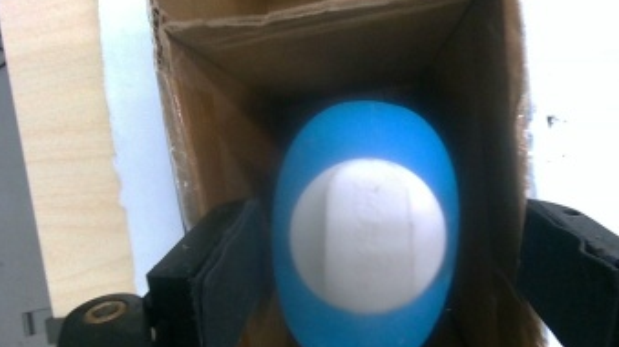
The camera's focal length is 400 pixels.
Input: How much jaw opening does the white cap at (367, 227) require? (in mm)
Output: 31 millimetres
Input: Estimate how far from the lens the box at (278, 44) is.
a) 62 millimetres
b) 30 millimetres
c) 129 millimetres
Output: c
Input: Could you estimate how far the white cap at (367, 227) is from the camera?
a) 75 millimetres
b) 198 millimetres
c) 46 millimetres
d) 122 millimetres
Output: a
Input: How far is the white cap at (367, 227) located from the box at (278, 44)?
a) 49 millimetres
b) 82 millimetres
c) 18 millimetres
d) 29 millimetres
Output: b
